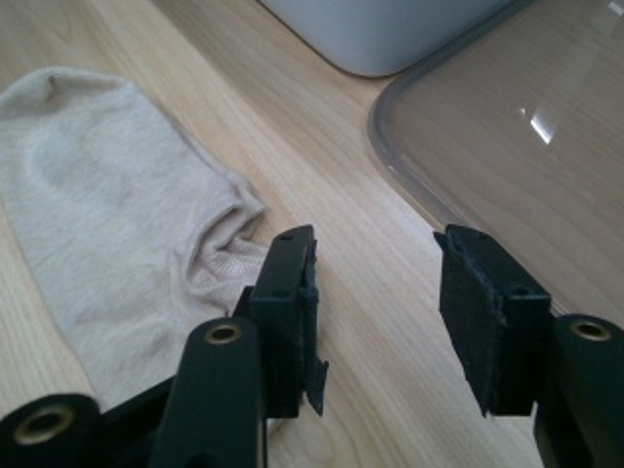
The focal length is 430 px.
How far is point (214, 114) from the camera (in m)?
0.21
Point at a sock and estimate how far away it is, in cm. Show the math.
Location: (111, 221)
Edges: (29, 263), (217, 161)
Span in the image = sqrt((217 - 29)^2 + (263 - 161)^2) = 214 px
Real span: about 8.5 cm
Distance = focal length * real span / span in the image = 430 * 8.5 / 214 = 17.1 cm
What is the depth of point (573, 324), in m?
0.07
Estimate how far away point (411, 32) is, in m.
0.19
